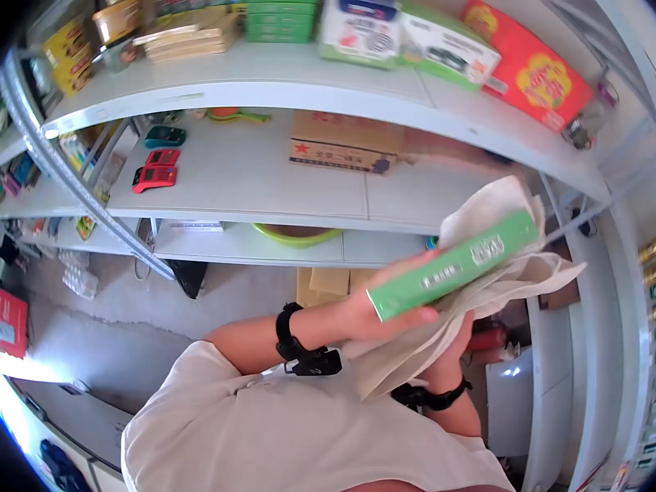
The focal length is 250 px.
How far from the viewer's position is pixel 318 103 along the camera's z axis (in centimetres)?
33.4

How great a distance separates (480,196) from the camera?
24.1 centimetres

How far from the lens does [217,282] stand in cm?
138.8

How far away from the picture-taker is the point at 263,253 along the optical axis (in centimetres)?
109.9

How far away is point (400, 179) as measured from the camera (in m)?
0.805

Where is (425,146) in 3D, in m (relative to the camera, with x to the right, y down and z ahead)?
(0.364, -0.373, 0.842)

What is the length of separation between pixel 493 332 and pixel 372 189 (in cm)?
125.8

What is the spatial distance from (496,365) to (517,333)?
35.4cm

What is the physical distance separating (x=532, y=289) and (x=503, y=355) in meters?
1.539

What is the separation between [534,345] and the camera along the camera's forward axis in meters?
0.969

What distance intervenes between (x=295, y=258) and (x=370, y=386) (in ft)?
3.037

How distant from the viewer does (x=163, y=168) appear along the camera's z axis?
0.662 m

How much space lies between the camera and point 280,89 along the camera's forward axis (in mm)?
329

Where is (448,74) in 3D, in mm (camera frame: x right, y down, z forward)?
(252, -369, 399)

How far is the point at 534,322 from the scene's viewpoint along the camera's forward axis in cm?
99.1

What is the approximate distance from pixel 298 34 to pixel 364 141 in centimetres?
36.7

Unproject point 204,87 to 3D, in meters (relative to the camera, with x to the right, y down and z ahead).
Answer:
(-0.217, -0.268, 0.328)
